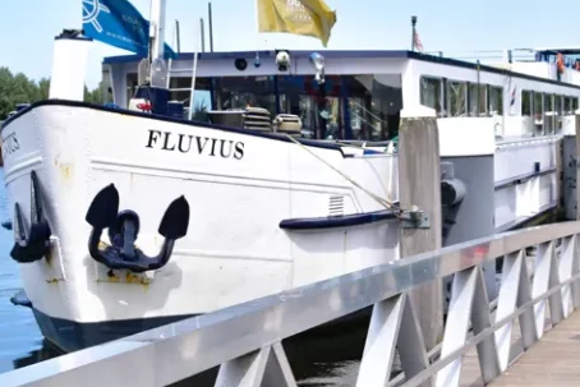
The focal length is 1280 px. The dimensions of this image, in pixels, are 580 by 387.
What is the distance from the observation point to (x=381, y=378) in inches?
216

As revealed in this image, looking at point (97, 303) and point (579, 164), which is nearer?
point (97, 303)

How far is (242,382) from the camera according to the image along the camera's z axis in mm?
3954

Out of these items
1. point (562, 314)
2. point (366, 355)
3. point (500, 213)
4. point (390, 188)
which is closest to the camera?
point (366, 355)

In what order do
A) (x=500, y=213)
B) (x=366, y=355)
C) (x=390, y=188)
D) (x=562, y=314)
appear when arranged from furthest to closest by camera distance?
(x=500, y=213) → (x=390, y=188) → (x=562, y=314) → (x=366, y=355)

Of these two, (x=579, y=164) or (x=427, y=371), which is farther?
(x=579, y=164)

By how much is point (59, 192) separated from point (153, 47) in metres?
3.48

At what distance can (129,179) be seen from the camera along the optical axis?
1222cm

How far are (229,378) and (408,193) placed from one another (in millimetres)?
8736

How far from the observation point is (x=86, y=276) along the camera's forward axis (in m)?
12.4

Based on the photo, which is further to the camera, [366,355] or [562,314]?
[562,314]

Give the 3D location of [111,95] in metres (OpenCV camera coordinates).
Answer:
(-2.46, -1.36, 17.82)

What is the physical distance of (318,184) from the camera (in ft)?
45.4

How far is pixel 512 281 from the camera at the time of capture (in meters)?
8.59

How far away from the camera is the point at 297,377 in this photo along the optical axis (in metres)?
13.0

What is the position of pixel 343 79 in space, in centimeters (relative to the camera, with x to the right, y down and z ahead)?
(68, -146, 1636)

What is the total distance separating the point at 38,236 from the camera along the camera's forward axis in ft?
40.5

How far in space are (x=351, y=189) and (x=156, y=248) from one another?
2.81m

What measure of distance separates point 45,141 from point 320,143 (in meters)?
3.27

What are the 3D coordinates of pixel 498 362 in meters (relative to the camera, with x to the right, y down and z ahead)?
(1.40, 1.13, 8.49)

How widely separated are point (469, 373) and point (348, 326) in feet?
21.4

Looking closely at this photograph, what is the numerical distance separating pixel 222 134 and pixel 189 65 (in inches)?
152

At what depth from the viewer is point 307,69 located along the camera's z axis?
1625cm
